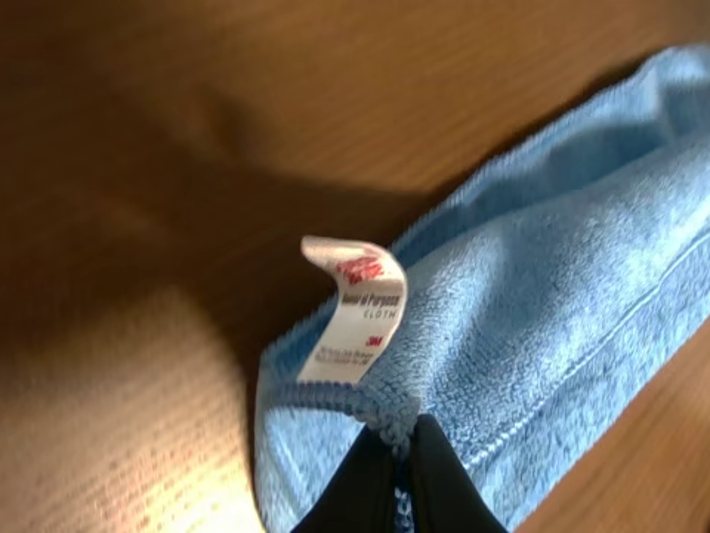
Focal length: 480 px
Prompt: How far away does the point at [25, 438] sit from the point where this was shot? No need to be exact.
Response: 12 centimetres

Prompt: How far into the scene is the point at [704, 270], counting from the camera? No need to be exact.
Response: 22 centimetres

Prompt: Estimate the depth separation of the point at [657, 245] relative to the point at [150, 381]. No need to be exact.
Response: 6 centimetres

Prompt: Check whether the point at [195, 246] lies at a greater depth than the point at [558, 369]. Answer yes or no.
Response: No

Prompt: Give the depth of the point at [256, 36] relative to the camera. No need to be exact.
Response: 14 centimetres

Prompt: The point at [657, 245] to the point at [195, 246], how far? No need to be exact.
Response: 18 centimetres

